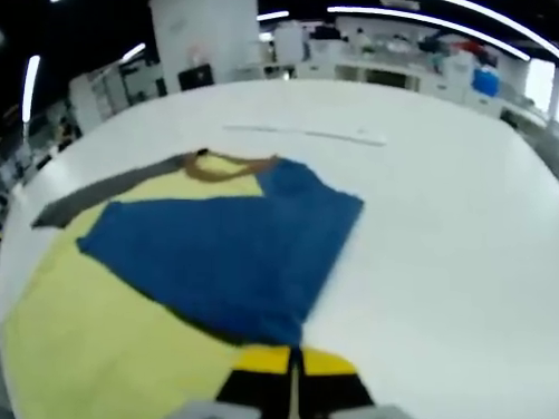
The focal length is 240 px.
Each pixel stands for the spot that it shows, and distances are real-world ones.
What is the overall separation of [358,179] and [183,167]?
22.9cm

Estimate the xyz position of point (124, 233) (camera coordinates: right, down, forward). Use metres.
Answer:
(-0.166, 0.020, 0.211)

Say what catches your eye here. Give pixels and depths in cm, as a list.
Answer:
- folded blue sleeve (225, 256): 16.8 cm

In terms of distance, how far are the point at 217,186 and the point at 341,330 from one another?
0.636 ft

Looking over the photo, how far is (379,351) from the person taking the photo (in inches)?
4.21

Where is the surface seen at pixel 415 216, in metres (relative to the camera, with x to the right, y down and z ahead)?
(0.125, 0.004, 0.190)

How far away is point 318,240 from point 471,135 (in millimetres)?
470

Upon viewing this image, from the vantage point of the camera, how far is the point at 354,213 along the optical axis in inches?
7.54

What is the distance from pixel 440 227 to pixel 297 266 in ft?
0.449

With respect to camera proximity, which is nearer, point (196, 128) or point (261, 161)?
point (261, 161)

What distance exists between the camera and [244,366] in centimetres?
7.9

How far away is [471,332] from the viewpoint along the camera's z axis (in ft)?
0.325

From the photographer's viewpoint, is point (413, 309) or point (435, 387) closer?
point (435, 387)

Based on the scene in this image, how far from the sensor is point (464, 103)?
142.9 cm

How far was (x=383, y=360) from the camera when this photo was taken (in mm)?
102

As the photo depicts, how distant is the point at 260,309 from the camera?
12.7 cm

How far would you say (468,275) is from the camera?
0.133m

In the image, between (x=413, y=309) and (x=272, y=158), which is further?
(x=272, y=158)
